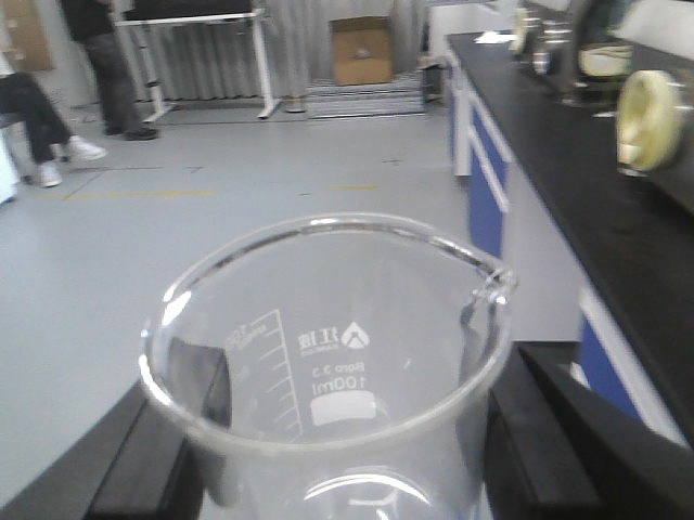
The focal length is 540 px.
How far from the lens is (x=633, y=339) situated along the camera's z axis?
1.946 ft

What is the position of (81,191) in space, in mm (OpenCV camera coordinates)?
(-1631, -316, 3358)

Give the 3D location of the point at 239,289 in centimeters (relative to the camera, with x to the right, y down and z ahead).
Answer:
(-2.5, 1.1, 12.6)

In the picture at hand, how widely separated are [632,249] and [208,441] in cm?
79.5

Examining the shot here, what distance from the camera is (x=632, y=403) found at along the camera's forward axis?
65.3 centimetres

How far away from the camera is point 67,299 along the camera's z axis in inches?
86.93

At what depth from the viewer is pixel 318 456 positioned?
8.2cm

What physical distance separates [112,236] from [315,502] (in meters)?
2.886

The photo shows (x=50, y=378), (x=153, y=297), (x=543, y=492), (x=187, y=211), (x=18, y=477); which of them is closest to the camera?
(x=543, y=492)

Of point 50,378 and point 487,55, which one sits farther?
point 487,55

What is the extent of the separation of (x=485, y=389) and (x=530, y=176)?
3.431ft

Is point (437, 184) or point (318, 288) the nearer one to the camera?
point (318, 288)

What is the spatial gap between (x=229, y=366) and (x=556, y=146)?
1.190m

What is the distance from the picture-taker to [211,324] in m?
0.117

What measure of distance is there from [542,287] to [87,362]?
1.498m

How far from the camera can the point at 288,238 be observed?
13.3 centimetres

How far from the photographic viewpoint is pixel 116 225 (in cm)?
284.5

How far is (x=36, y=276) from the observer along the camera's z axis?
2396mm

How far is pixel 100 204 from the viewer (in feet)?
10.270

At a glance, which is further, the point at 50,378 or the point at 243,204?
the point at 243,204

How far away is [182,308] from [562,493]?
0.256ft

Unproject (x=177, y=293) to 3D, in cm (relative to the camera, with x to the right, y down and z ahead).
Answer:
(-3.7, 1.1, 12.0)

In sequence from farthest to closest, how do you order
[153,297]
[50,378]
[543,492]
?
1. [153,297]
2. [50,378]
3. [543,492]
